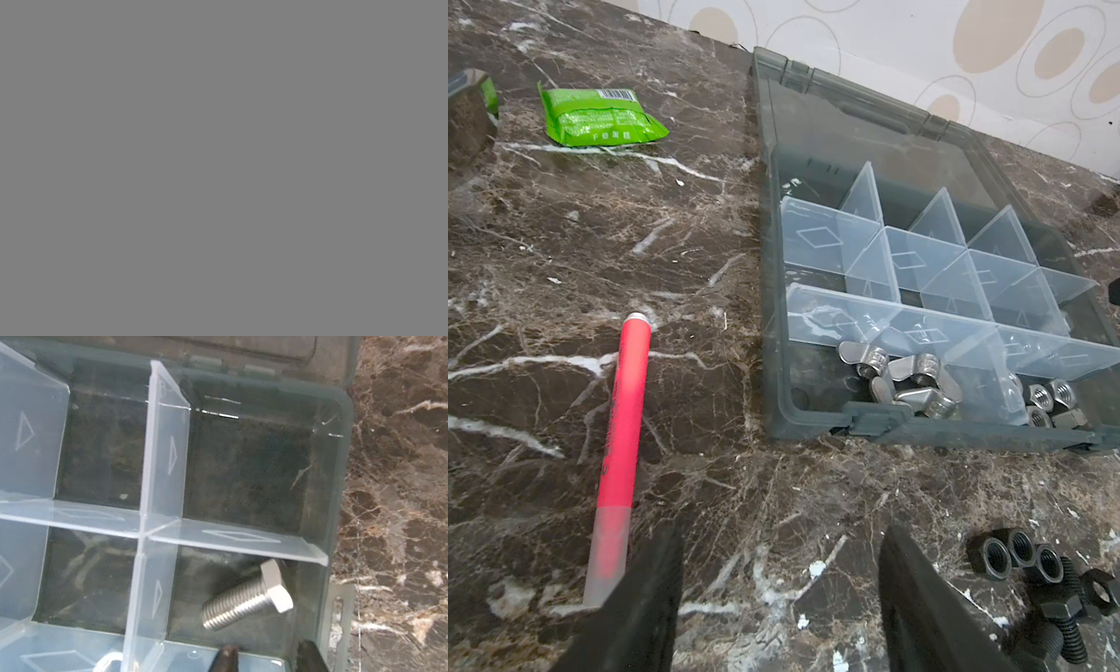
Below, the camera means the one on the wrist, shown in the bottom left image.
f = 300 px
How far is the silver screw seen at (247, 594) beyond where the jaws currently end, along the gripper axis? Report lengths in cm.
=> 5.1cm
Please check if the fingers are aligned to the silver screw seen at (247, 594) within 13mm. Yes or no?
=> No
